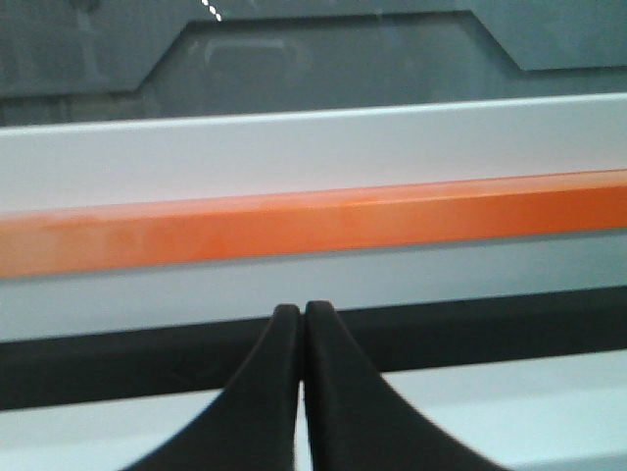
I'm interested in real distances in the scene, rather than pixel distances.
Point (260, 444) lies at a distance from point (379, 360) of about twenty-four centimetres.
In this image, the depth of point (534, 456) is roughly twenty-one centimetres.
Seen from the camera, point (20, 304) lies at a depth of twenty-three centimetres.
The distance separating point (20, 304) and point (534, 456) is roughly twenty-four centimetres.
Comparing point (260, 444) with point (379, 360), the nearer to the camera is point (260, 444).
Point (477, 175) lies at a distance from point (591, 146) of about six centimetres.
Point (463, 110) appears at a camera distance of twenty-two centimetres.
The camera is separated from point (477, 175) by twenty-four centimetres.
